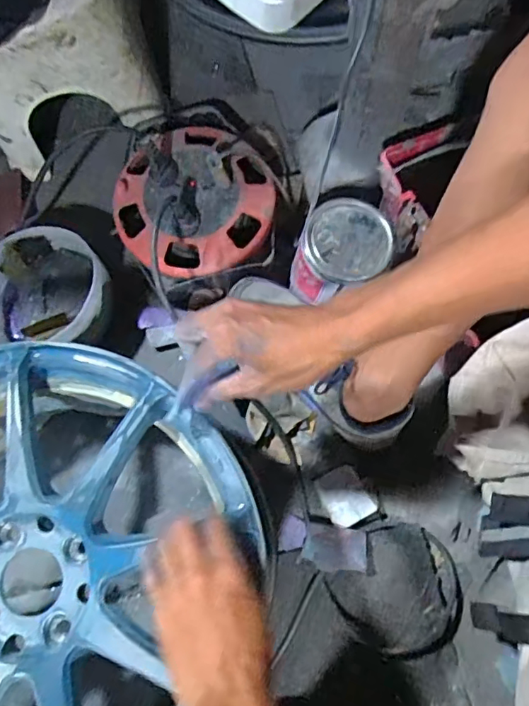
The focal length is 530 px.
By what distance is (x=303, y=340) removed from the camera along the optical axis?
38.4 centimetres

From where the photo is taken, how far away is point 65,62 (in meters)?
0.588

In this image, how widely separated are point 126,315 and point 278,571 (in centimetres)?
38.5

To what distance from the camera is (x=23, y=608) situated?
63.4 cm

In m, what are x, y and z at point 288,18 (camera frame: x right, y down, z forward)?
(0.020, -0.280, 0.445)

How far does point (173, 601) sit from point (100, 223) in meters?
0.514

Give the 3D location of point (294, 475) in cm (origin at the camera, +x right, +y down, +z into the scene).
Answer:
(3.7, 15.2, 65.9)

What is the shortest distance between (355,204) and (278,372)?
0.305 metres

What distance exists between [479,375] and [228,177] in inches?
13.96

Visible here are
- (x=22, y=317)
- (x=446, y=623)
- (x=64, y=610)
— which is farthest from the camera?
(x=22, y=317)

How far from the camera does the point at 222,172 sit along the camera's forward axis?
2.021 feet

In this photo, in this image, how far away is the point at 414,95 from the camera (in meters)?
0.642

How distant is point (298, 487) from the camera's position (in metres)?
0.657

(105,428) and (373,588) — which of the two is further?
(105,428)

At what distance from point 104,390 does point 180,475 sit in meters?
0.184

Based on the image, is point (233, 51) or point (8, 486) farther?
point (233, 51)

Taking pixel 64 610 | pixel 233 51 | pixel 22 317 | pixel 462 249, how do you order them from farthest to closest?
pixel 233 51, pixel 22 317, pixel 64 610, pixel 462 249

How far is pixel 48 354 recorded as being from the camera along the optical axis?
0.503 m

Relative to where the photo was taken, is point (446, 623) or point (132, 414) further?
point (446, 623)

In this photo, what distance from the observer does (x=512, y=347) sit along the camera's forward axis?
517 mm

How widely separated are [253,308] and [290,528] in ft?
1.137

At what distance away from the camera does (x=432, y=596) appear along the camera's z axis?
0.624 m

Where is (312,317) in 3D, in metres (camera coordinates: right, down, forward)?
(0.035, -0.026, 0.389)
